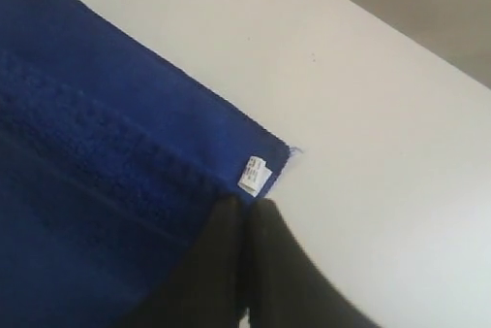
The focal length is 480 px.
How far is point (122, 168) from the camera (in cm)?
33.0
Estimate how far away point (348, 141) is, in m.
0.41
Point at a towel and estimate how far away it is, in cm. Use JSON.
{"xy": [60, 187], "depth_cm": 31.4}
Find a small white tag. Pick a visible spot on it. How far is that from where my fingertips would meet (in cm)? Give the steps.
Where the fingertips would meet: pixel (241, 234), depth ≈ 12.0 cm
Small white tag: pixel (255, 173), depth ≈ 36.4 cm
Ahead = object depth − fingertip depth = 36.4 − 12.0 = 24.4 cm
Right of the fingertips ≈ 0.9 cm
Down from the fingertips ≈ 1.8 cm
Total distance = √(ahead² + right² + down²) = √(24.4² + 0.9² + 1.8²) = 24.5 cm
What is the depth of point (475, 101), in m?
0.46
